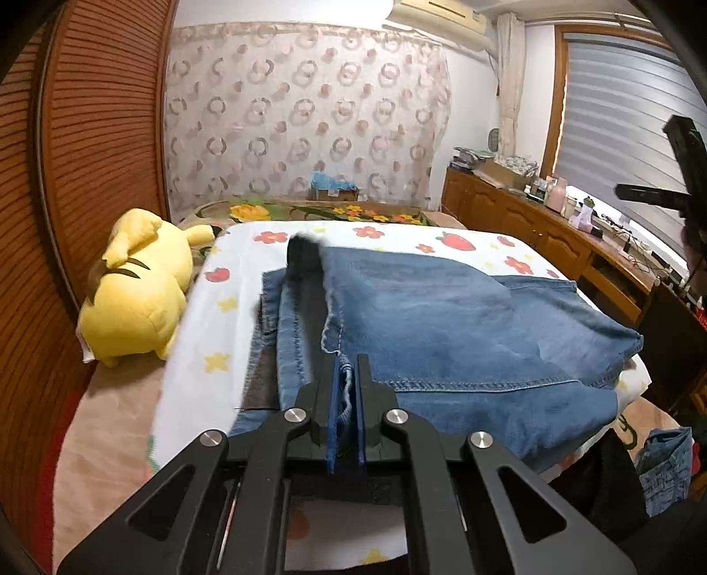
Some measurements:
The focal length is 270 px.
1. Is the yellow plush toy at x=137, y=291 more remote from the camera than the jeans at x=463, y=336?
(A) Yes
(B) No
(A) Yes
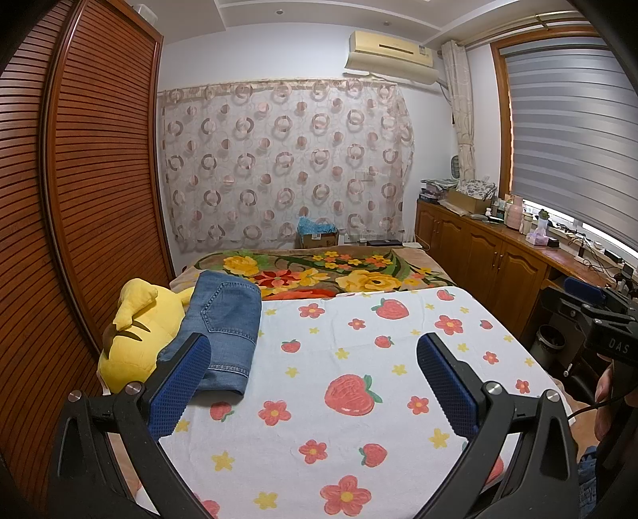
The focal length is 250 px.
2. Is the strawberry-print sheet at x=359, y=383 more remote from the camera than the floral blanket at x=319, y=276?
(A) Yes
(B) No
(B) No
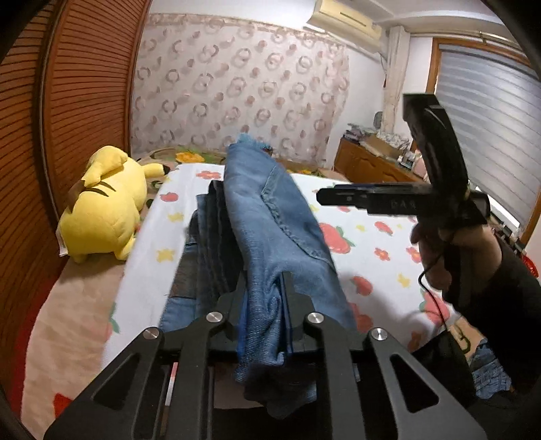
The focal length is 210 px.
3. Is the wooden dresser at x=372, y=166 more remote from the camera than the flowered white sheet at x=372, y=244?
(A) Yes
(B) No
(A) Yes
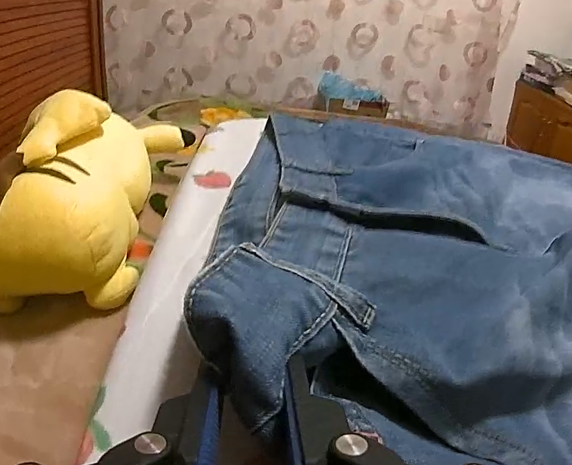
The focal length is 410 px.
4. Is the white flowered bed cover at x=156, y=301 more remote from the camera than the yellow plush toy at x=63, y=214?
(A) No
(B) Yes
(A) No
